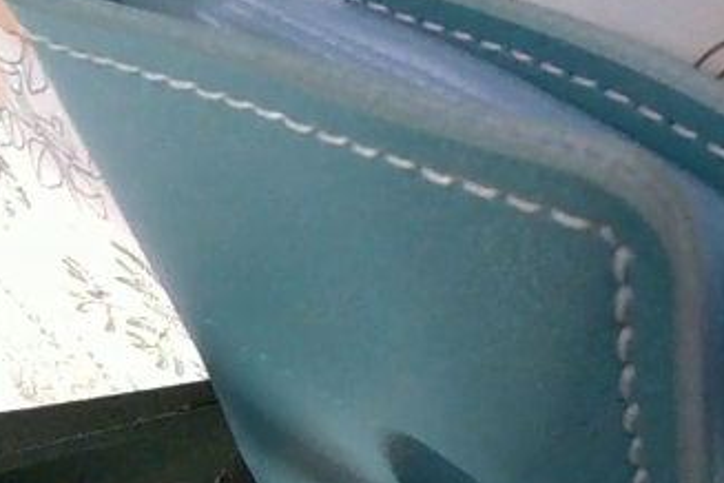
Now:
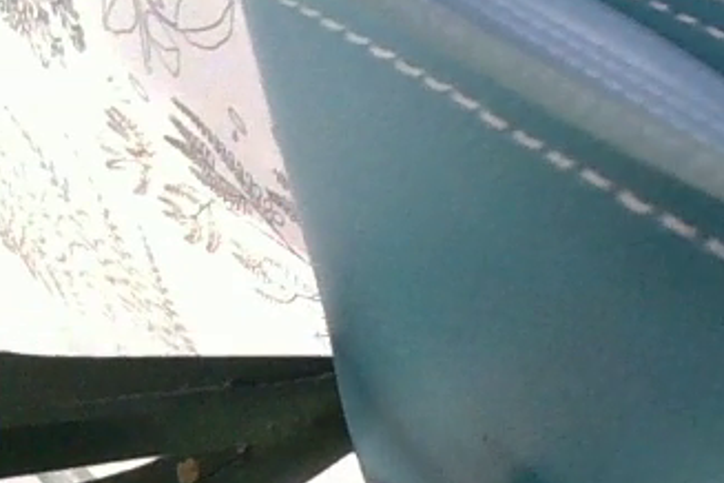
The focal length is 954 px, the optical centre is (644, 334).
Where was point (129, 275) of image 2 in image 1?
hidden
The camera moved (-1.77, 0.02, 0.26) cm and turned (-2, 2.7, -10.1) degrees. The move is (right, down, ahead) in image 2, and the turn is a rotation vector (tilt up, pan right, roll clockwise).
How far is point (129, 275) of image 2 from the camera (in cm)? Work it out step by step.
Match in image 1: hidden, so can't triangulate
Estimated depth ≈ 22.6 cm
